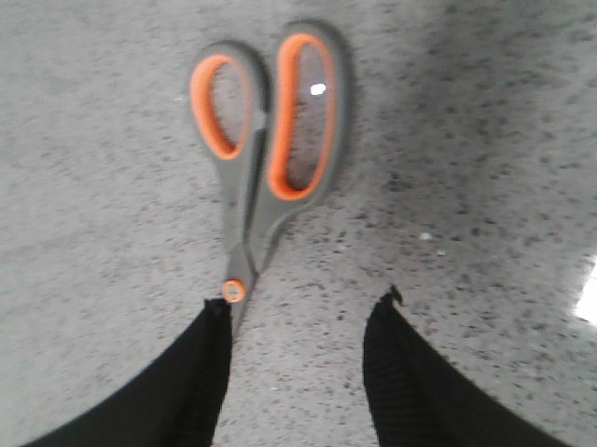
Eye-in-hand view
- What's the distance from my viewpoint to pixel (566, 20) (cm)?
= 13.9
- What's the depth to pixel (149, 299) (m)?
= 0.253
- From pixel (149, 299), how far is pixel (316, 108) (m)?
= 0.145
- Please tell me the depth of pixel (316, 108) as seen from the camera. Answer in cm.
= 18.4
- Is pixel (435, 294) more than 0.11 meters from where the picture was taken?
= Yes
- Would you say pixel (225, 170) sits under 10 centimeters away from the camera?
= No
